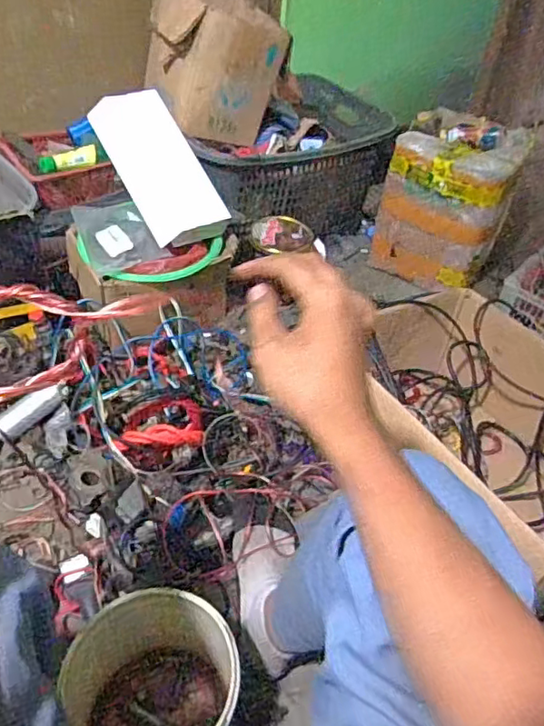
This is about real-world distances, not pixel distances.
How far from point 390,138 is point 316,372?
3.459 feet

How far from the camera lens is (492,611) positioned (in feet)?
1.140

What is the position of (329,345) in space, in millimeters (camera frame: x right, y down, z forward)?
(36, -11, 363)

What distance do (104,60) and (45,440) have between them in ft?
2.820

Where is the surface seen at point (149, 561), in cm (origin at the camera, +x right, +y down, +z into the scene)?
(-17.6, 28.5, 84.8)

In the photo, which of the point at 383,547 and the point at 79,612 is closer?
the point at 383,547

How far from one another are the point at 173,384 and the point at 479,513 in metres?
0.742

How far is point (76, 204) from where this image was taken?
1.124 m

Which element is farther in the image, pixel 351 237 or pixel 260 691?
pixel 351 237

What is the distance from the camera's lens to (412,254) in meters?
1.321

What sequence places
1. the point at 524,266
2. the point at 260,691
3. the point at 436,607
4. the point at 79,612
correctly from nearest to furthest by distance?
the point at 436,607 → the point at 260,691 → the point at 79,612 → the point at 524,266

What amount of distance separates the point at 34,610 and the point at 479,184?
108.0 cm

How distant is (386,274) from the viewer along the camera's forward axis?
1423 millimetres

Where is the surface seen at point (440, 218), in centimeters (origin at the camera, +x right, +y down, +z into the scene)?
(36.4, -31.3, 122.3)

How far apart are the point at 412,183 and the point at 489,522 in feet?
3.093

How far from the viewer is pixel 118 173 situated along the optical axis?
1.109 metres

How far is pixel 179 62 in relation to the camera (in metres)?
1.122

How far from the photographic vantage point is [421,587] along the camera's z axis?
35.0 centimetres

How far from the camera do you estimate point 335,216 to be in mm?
1380

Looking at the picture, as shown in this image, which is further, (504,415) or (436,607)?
(504,415)

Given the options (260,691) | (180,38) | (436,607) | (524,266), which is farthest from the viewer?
(524,266)

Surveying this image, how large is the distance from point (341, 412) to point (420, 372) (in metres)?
0.785

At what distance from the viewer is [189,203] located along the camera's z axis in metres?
1.082
